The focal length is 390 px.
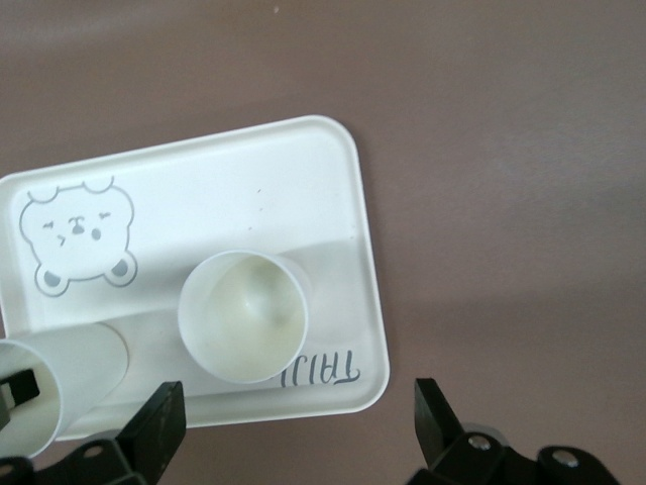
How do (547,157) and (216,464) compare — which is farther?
(216,464)

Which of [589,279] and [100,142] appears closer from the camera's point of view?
[589,279]

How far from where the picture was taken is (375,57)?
0.288 m

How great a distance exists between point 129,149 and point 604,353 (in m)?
0.392

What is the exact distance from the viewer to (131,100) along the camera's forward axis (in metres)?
0.311

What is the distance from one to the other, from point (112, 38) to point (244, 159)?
148mm

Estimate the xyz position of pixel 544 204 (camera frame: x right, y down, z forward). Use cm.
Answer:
(15.7, -2.8, 27.9)

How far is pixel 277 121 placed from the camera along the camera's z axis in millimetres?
299

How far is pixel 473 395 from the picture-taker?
0.953 feet

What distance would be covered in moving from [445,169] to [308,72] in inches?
4.96

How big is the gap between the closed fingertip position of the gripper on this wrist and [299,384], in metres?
0.149

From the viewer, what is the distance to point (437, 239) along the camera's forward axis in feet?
0.948

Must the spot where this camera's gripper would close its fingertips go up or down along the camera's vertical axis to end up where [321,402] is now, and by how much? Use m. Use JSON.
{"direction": "down", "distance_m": 0.062}

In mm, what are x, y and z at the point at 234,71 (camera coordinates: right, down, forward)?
(-70, -134, 300)

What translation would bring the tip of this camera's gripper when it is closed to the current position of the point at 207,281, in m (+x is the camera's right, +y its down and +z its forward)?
(-0.064, -0.036, 0.085)

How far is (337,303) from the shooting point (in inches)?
11.71

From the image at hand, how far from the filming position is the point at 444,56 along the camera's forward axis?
282mm

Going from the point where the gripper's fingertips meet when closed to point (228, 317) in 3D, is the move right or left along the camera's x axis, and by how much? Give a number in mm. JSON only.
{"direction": "left", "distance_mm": 59}

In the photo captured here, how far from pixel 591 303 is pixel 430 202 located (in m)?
0.136

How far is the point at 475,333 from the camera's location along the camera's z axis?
0.947 feet

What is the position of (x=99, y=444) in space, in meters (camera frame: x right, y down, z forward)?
(-0.062, 0.055, 0.106)

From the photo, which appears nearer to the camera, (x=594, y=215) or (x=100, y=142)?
(x=594, y=215)

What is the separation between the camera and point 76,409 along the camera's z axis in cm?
26.6

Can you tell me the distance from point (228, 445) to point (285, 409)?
0.196ft

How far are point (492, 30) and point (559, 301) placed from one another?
7.91 inches
